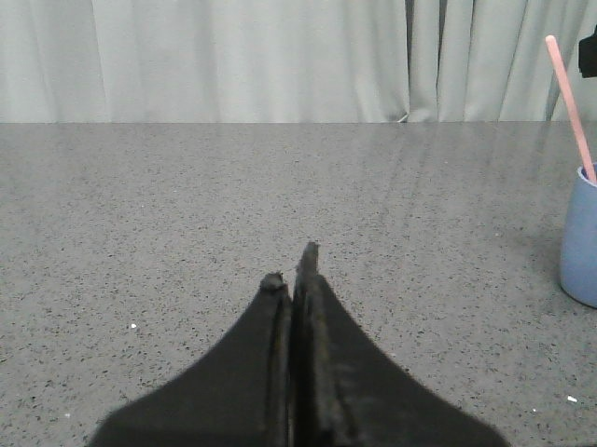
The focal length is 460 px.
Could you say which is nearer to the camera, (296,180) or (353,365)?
(353,365)

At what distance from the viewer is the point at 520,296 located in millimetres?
393

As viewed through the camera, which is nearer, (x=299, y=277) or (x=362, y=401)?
(x=362, y=401)

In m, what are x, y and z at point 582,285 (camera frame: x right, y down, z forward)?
(0.231, 0.067, 0.376)

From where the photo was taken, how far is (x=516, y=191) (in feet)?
1.921

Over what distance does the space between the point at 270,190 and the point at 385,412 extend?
51.0 centimetres

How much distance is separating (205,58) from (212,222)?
37.6 centimetres

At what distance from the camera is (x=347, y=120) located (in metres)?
0.837

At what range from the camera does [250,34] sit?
0.756 meters

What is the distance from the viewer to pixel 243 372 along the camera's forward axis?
7.1cm

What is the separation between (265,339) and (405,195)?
0.506m

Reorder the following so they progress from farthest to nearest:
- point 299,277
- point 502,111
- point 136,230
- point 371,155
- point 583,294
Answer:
1. point 502,111
2. point 371,155
3. point 136,230
4. point 583,294
5. point 299,277

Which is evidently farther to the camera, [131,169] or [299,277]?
[131,169]

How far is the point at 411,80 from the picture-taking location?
2.660 ft

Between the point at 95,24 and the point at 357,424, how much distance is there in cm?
78.8

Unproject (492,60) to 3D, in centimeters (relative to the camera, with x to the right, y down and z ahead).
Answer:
(34.1, -25.2, 81.2)

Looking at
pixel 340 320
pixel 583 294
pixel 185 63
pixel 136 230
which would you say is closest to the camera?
pixel 340 320

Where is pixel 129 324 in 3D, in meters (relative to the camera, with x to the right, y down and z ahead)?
(-0.129, 0.093, 0.350)

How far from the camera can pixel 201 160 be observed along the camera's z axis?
64.8 cm

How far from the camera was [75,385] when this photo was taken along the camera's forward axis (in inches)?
11.78

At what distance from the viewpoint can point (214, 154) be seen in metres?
0.675

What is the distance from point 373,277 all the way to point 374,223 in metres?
0.101

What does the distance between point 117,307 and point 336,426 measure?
0.345m
